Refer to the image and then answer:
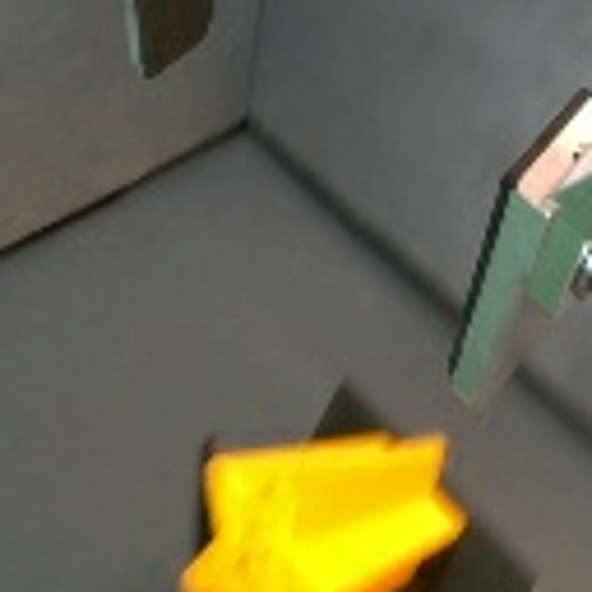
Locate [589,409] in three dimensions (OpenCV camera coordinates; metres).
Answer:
(0.175, 0.051, 0.437)

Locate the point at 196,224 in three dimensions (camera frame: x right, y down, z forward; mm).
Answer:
(-69, -37, 503)

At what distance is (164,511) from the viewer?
0.367 meters

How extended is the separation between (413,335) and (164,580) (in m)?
0.206

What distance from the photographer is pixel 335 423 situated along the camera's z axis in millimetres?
384

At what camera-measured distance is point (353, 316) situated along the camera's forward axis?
18.60 inches

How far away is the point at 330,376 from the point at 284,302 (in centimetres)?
5.4

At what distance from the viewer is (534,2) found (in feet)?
1.625

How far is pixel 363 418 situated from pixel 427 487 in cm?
4.8

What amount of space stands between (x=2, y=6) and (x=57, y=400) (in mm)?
198

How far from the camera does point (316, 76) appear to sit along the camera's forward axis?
21.70 inches

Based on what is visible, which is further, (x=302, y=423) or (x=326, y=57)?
(x=326, y=57)

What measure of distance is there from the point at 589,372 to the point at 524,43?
6.72 inches

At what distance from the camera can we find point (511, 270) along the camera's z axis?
0.115 metres

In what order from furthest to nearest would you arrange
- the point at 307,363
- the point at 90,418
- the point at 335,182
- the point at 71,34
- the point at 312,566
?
1. the point at 335,182
2. the point at 71,34
3. the point at 307,363
4. the point at 90,418
5. the point at 312,566

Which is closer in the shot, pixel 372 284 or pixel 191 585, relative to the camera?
pixel 191 585

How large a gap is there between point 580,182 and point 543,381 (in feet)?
1.211

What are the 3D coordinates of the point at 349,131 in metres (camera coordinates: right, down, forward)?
(0.038, -0.089, 0.532)

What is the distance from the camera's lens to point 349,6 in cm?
55.0

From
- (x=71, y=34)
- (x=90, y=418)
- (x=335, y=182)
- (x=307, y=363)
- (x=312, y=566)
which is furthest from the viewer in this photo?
(x=335, y=182)

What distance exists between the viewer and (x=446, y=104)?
0.507 meters

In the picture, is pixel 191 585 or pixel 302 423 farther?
pixel 302 423

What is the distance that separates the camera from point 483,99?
497 millimetres
